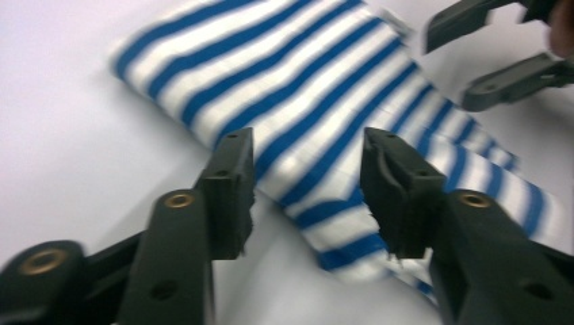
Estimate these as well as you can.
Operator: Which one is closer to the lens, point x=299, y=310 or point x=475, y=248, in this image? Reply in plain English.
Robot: It looks like point x=475, y=248 is nearer.
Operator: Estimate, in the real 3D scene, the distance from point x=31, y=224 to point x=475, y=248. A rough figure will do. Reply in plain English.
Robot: 6 inches
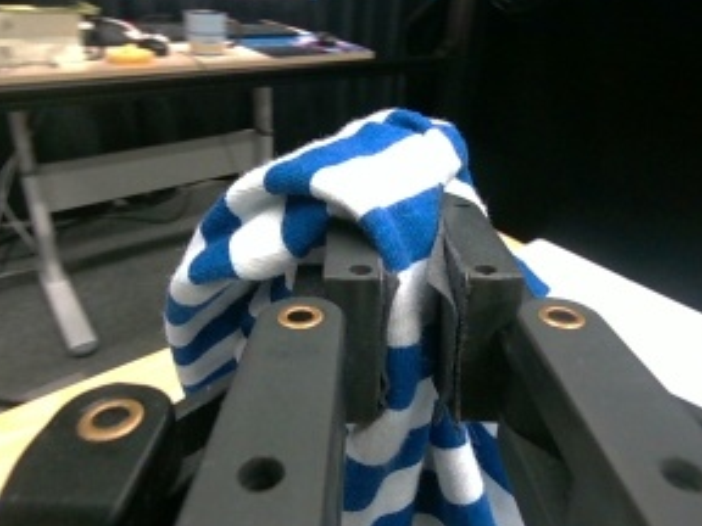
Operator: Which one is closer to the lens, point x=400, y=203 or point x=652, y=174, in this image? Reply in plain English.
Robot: It looks like point x=400, y=203 is nearer.
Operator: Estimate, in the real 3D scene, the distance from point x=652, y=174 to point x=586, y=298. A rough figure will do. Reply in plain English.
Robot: 23 inches
